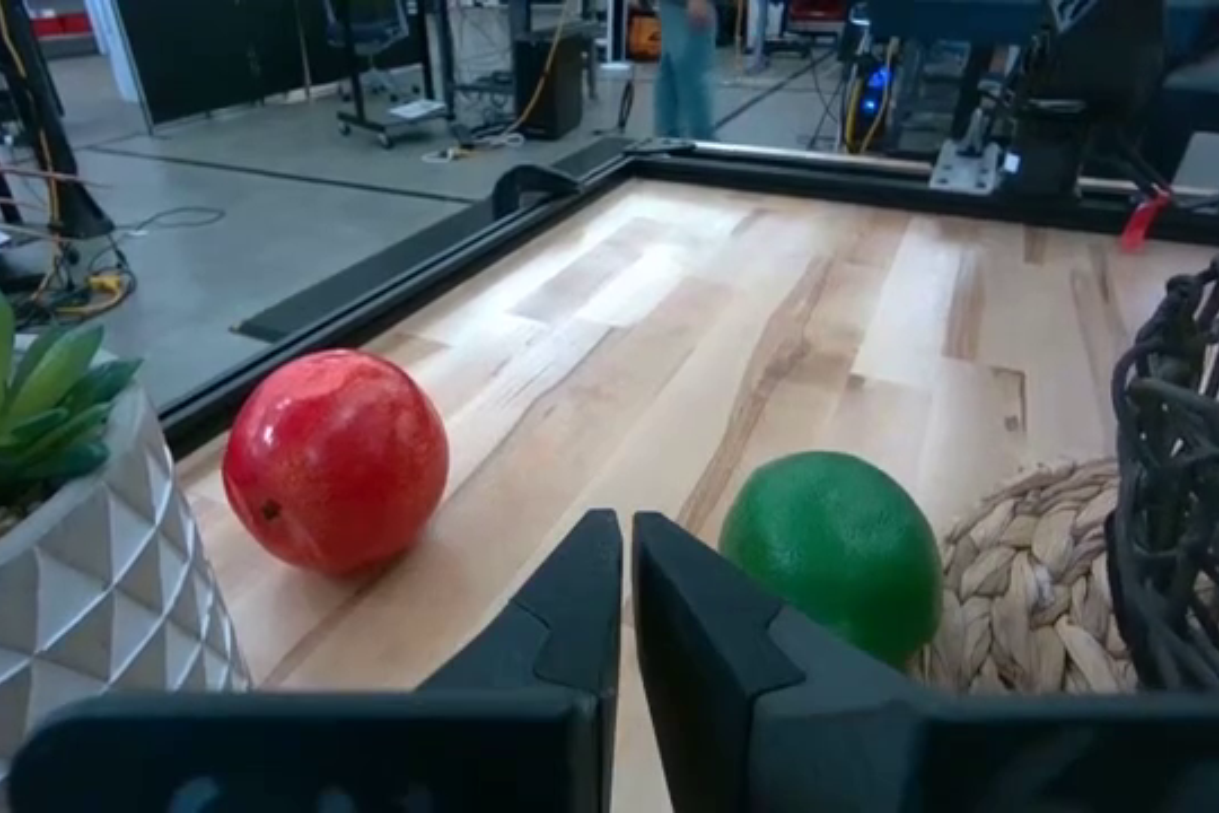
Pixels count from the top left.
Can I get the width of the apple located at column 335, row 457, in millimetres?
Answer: 78 mm.
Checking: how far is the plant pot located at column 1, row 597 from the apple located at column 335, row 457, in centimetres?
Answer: 11.6 cm.
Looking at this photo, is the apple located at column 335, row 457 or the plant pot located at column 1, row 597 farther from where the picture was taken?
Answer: The apple.
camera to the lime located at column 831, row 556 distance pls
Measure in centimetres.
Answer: 20.8 cm.
